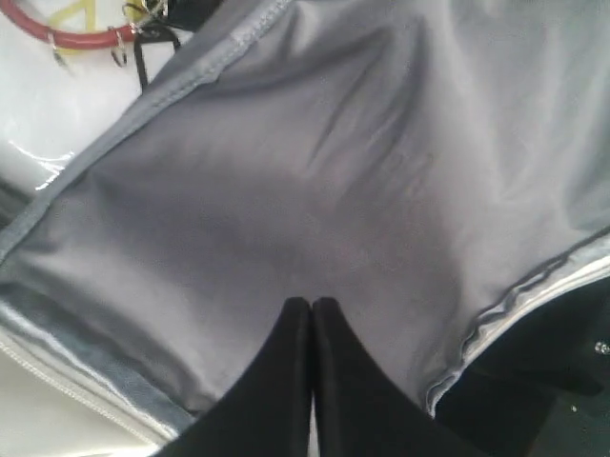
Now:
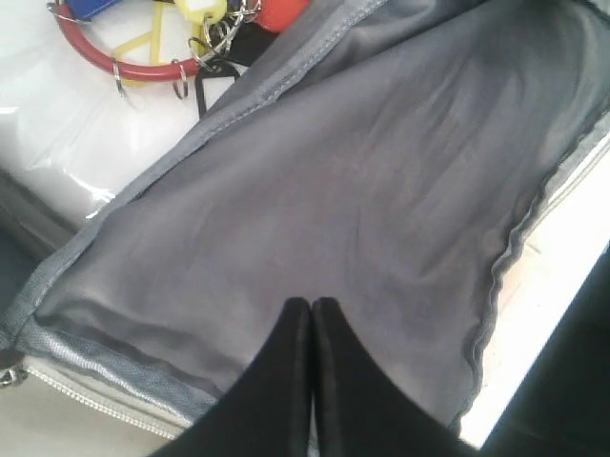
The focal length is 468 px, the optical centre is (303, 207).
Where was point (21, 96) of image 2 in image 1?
out of view
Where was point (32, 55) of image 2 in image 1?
out of view
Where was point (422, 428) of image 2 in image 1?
on the gripper
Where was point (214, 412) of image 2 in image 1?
on the gripper
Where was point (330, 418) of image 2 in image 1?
on the gripper
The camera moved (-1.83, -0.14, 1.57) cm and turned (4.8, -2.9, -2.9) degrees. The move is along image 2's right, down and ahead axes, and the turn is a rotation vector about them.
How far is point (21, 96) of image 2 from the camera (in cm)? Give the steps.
Match in image 1: out of view, so can't triangulate
Depth ≈ 26.8 cm
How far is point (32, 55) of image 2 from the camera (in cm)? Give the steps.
Match in image 1: out of view, so can't triangulate
Depth ≈ 26.9 cm
